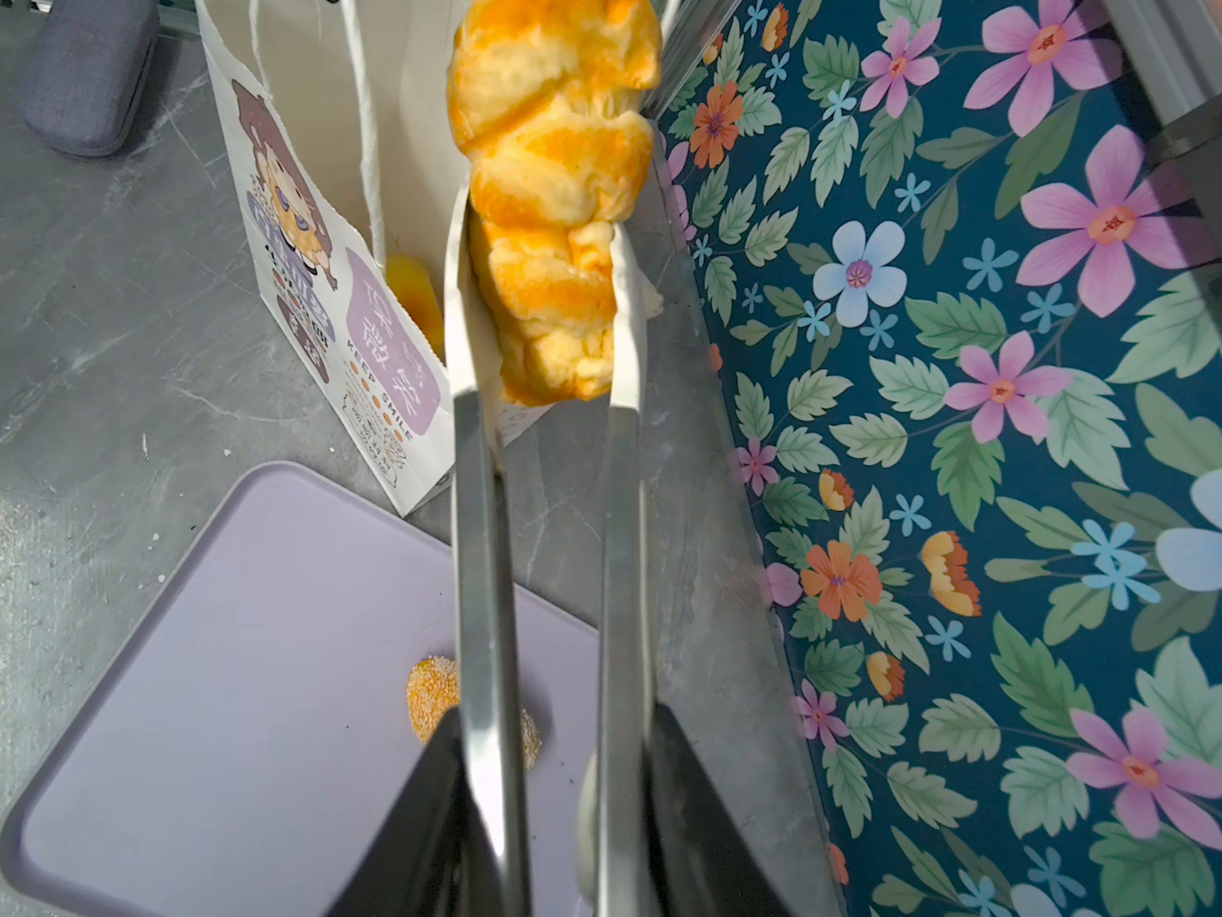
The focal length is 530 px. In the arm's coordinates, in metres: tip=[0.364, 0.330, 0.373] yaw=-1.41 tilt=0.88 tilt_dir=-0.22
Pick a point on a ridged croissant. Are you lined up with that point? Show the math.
Ridged croissant: at (556, 42)
Spot straight below the gripper: (547, 730)
Error right in the image ≈ -0.009 m
Error up in the image ≈ 0.126 m
Image right, in the arm's axes = (cos(yaw), sin(yaw)) = (cos(-1.41), sin(-1.41)) = (0.160, -0.987)
Image up, in the arm's axes = (-sin(yaw), cos(yaw)) = (0.987, 0.160)
Move = error right × image right + error up × image up = -0.009 × (0.160, -0.987) + 0.126 × (0.987, 0.160) = (0.123, 0.029) m
New position = tip + move = (0.364, 0.330) + (0.123, 0.029) = (0.487, 0.359) m
Length of the move = √(0.123² + 0.029²) = 0.126 m
Lined up (within 0.02 m)? 0.126 ≥ 0.02, so no
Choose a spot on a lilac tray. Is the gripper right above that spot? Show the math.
Lilac tray: at (211, 794)
Spot straight below the gripper: (547, 730)
Error right in the image ≈ -0.079 m
Error up in the image ≈ -0.079 m
Image right, in the arm's axes = (cos(yaw), sin(yaw)) = (cos(-1.41), sin(-1.41)) = (0.160, -0.987)
Image up, in the arm's axes = (-sin(yaw), cos(yaw)) = (0.987, 0.160)
Move = error right × image right + error up × image up = -0.079 × (0.160, -0.987) + (-0.079) × (0.987, 0.160) = (-0.091, 0.065) m
New position = tip + move = (0.364, 0.330) + (-0.091, 0.065) = (0.273, 0.395) m
Length of the move = √((-0.091)² + 0.065²) = 0.112 m
Lined up (within 0.02 m)? 0.112 ≥ 0.02, so no
